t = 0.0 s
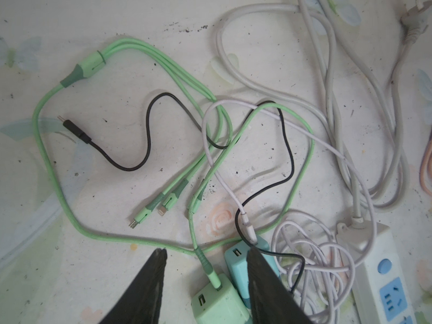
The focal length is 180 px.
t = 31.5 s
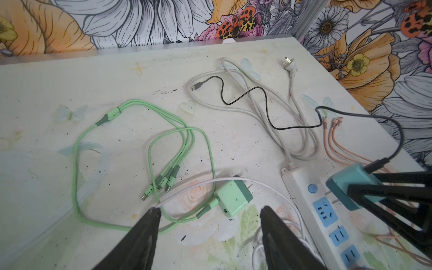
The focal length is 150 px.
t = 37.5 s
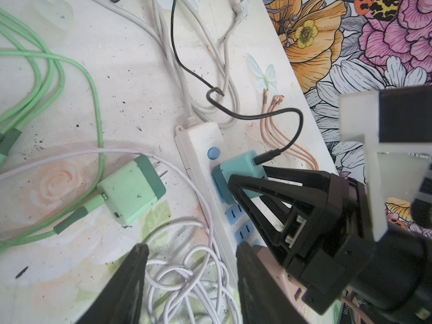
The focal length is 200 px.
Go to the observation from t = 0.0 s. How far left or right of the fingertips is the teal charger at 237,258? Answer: right by 1.1 in
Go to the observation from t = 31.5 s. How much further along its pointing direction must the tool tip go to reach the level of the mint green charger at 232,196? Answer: about 3.8 in
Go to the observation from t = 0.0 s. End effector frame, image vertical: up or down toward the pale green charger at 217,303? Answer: down
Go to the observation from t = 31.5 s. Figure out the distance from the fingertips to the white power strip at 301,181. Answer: about 8.9 in
